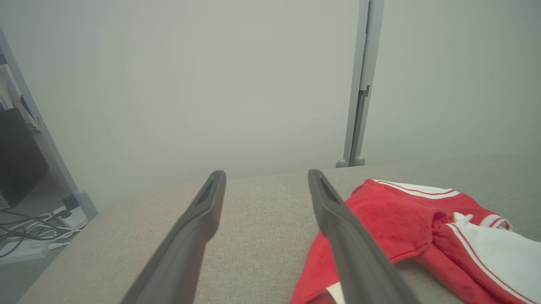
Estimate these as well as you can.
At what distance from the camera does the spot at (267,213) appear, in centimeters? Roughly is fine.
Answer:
~34 centimeters
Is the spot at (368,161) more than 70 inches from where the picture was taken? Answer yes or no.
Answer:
no
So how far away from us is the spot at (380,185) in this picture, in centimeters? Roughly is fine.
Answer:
~28 centimeters
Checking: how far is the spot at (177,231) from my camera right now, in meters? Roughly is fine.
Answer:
~0.07 meters
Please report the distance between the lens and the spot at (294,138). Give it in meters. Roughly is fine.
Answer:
~0.72 meters
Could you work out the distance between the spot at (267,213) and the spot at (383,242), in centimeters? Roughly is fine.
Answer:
~17 centimeters
